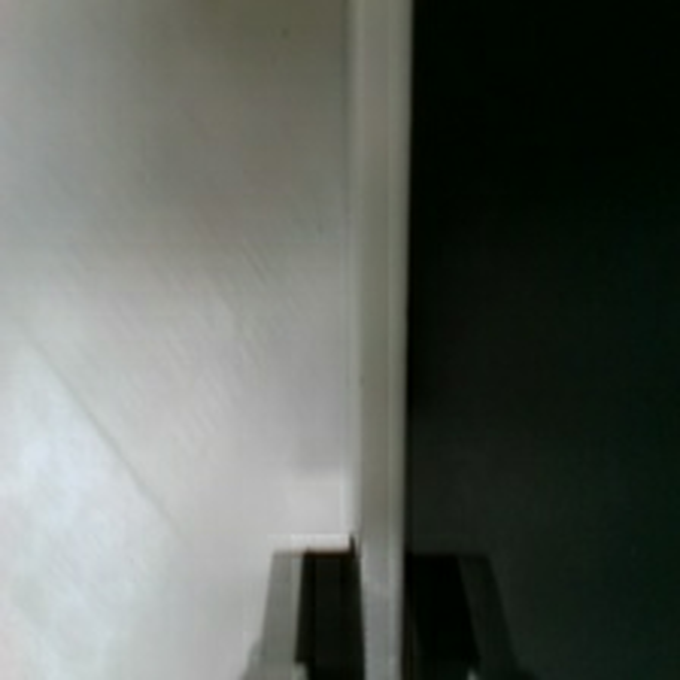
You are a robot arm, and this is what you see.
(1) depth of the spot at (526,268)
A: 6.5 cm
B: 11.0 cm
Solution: B
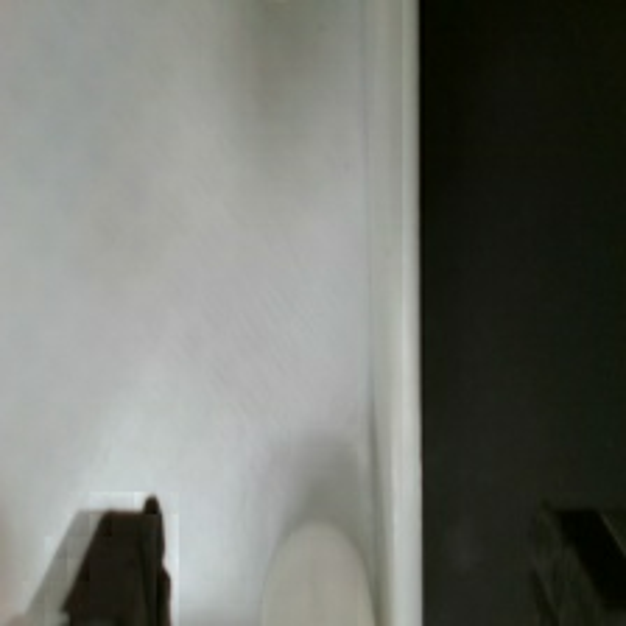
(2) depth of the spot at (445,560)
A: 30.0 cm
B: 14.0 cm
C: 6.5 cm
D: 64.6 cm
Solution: B
